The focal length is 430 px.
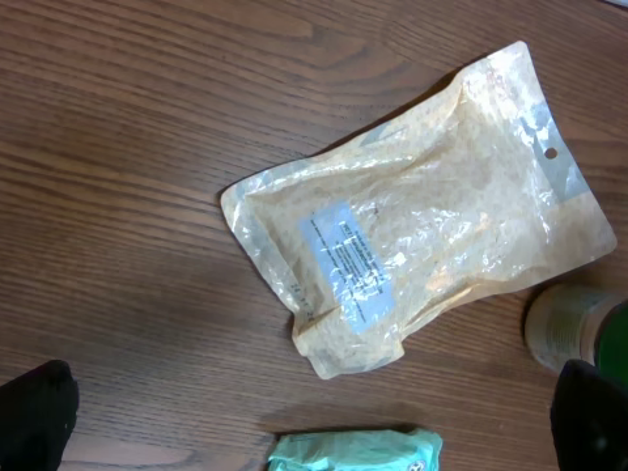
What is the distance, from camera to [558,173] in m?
0.298

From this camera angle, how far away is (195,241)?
0.260 meters

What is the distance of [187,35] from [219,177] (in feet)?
0.285

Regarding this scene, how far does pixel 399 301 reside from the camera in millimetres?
267

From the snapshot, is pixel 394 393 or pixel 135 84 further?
pixel 394 393

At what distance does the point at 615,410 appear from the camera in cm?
7.7

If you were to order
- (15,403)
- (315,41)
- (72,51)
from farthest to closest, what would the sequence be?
1. (315,41)
2. (72,51)
3. (15,403)

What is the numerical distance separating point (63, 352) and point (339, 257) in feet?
0.570

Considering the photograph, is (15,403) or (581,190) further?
(581,190)

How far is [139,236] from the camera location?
0.250 m

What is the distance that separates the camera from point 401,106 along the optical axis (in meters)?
0.293

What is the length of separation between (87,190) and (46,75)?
6.8cm

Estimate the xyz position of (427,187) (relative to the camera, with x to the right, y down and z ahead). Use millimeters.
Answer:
(71, -30, 274)

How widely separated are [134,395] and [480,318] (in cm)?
24.5

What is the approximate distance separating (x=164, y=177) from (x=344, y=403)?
19.2cm

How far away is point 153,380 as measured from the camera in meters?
0.257

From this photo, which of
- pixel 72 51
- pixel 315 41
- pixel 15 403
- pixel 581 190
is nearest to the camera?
pixel 15 403

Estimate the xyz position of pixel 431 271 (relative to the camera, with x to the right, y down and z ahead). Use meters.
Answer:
(0.074, 0.023, 0.275)

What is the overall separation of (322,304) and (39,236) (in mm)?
170

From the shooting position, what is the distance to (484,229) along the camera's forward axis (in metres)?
0.280

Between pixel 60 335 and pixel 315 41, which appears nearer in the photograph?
pixel 60 335

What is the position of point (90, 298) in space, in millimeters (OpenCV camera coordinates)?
(-133, 38, 244)

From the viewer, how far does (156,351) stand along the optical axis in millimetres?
257
